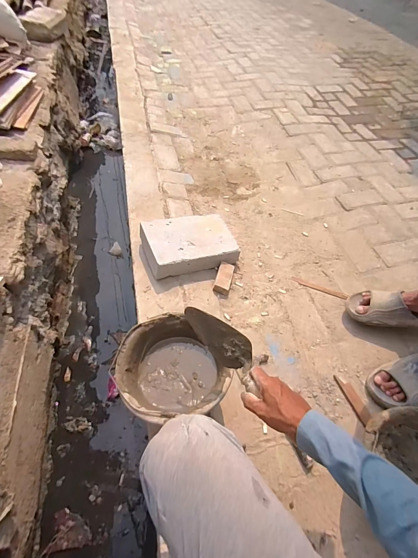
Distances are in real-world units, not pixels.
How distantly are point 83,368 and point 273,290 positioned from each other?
81.8 cm

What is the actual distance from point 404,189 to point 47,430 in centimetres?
187.9

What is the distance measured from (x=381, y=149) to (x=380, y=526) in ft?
6.456

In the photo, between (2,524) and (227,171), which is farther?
(227,171)

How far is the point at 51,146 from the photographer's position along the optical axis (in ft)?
5.321

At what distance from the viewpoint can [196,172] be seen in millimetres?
1512

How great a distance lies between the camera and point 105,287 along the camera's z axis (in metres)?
2.162

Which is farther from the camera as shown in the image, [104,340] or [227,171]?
[227,171]

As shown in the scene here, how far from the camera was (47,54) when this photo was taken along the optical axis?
2.104 metres

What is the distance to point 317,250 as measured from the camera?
1.185 meters

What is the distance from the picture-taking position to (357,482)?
380 mm

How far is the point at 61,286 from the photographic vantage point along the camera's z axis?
1409mm

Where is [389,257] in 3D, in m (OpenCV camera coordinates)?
(0.715, -0.086, 1.150)

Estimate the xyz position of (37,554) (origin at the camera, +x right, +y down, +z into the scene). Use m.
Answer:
(-0.498, 0.801, 0.905)

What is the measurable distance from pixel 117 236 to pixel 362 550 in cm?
216.0

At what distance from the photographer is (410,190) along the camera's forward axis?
4.817 feet

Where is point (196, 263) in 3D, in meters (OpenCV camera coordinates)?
(-0.042, -0.055, 1.034)

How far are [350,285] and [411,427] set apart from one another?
20.23 inches

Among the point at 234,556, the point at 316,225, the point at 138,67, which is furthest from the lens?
the point at 138,67

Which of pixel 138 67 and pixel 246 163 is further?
pixel 138 67

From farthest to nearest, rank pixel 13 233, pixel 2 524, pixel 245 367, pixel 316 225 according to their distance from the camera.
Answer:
pixel 316 225 > pixel 13 233 > pixel 2 524 > pixel 245 367

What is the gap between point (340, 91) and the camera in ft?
7.709

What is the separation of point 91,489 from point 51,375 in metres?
0.439
